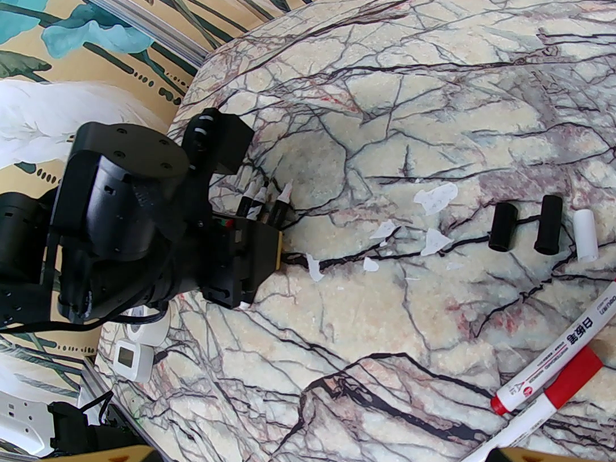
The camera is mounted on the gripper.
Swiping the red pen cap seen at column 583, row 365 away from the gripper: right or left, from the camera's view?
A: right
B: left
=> A
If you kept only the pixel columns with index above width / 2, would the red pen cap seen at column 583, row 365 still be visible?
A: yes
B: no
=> A
